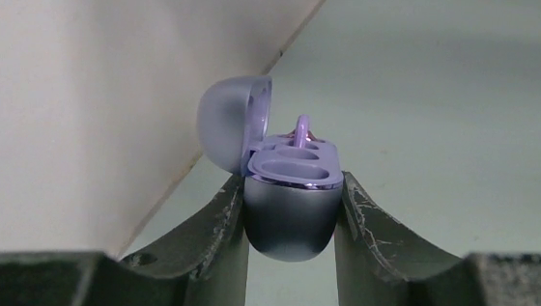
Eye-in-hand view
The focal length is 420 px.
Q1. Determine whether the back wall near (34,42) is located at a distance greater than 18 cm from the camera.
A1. yes

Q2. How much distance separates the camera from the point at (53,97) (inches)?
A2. I'd estimate 18.3 in.

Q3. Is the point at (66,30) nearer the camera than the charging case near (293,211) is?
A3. no

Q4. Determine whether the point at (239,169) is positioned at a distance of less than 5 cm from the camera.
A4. no

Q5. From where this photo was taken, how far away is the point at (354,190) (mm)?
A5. Somewhere near 116 mm.

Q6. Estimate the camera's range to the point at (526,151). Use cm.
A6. Roughly 35.1 cm from the viewpoint.

